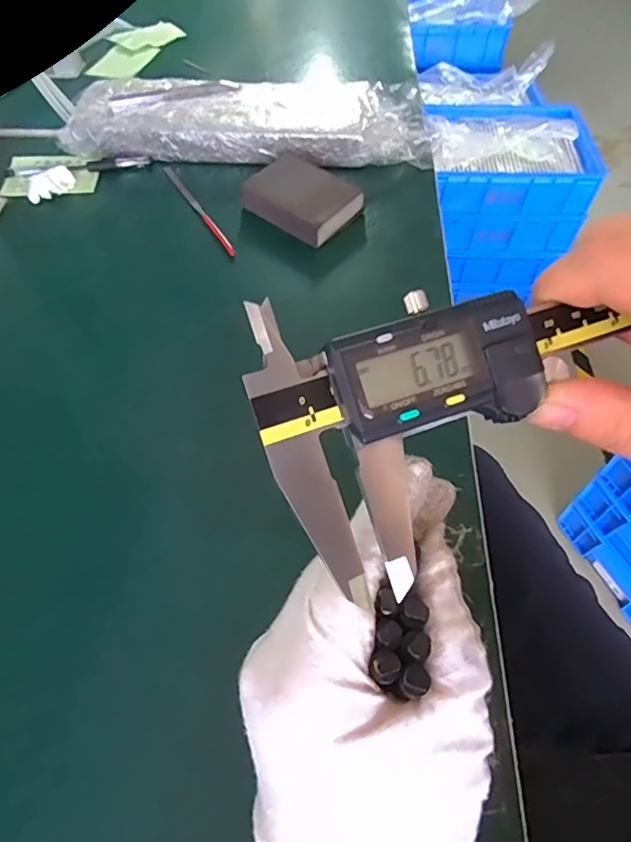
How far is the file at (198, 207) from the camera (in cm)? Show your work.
Opposite edges: (165, 166), (235, 256)
Actual size: about 11.0 cm
Size in the image = sqrt((235 - 165)^2 + (256 - 166)^2) = 114 px
Focal length: about 540 px
Distance from the camera = focal length * actual size / size in the image = 540 * 11.0 / 114 = 52.1 cm
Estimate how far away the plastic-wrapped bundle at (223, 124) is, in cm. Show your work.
Opposite edges: (68, 119), (426, 128)
Actual size: about 37.4 cm
Size in the image = sqrt((426 - 68)^2 + (128 - 119)^2) = 358 px
Distance from the camera = focal length * actual size / size in the image = 540 * 37.4 / 358 = 56.4 cm
